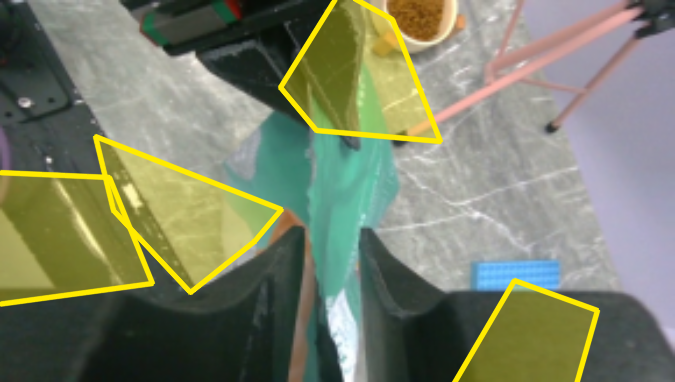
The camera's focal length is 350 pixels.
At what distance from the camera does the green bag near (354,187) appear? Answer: The camera depth at the green bag near (354,187) is 7.1 in.
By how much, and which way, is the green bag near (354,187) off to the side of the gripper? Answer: The lateral offset of the green bag near (354,187) from the gripper fingertips is 0.4 in to the right.
